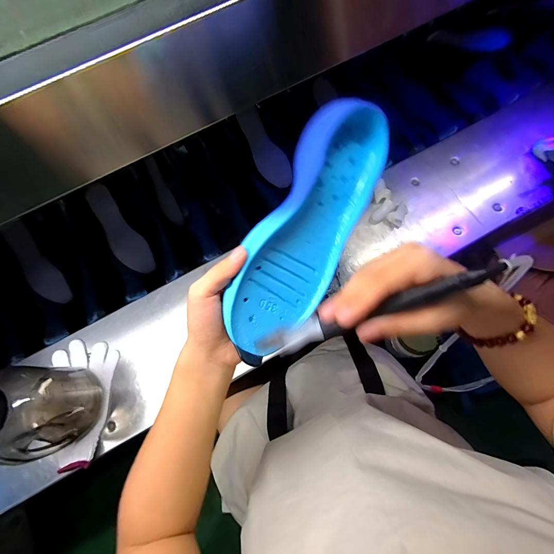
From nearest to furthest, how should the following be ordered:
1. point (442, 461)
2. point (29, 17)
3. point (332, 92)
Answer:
point (442, 461)
point (29, 17)
point (332, 92)

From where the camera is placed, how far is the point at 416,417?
0.35 m

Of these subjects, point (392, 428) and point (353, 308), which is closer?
point (353, 308)

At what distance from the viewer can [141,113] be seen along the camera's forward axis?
61.1cm

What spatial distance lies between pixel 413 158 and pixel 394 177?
7.8 cm

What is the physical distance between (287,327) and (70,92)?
23.69 inches

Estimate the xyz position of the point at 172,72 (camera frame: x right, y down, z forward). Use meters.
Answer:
(-0.218, -0.426, 0.599)

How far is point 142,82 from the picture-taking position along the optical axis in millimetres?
585

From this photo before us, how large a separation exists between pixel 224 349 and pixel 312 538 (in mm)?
144

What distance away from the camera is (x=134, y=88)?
58.3cm

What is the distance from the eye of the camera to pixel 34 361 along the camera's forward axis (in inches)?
22.30

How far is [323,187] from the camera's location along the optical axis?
267 mm

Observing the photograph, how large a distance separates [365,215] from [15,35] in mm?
585

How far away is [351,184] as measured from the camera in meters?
0.28

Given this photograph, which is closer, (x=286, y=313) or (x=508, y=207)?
(x=286, y=313)

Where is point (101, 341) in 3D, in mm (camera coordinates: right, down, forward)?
(-349, 128, 572)

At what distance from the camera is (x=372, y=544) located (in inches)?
6.42

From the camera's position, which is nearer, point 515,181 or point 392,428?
point 392,428

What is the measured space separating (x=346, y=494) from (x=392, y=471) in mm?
38

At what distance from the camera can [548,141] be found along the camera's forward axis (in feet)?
2.06

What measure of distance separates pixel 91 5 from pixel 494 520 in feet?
1.53

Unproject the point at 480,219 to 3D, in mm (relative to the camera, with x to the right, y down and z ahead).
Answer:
(438, -125, 618)

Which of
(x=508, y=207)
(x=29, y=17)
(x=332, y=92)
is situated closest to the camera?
(x=29, y=17)
